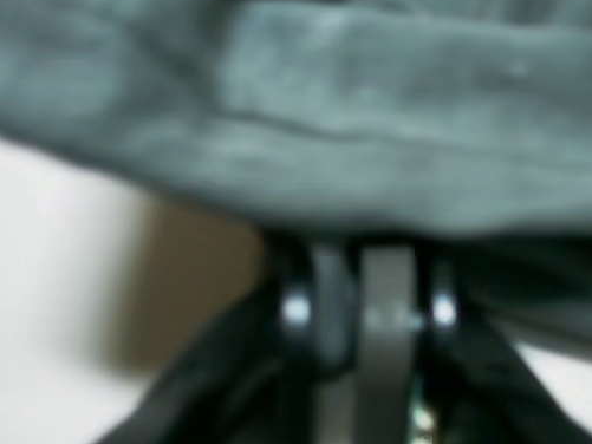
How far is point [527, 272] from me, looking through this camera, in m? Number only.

0.12

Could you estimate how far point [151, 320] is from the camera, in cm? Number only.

13

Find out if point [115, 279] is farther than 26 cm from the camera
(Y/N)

N

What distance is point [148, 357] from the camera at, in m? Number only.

0.13

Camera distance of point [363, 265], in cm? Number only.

10

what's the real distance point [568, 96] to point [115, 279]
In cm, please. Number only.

9

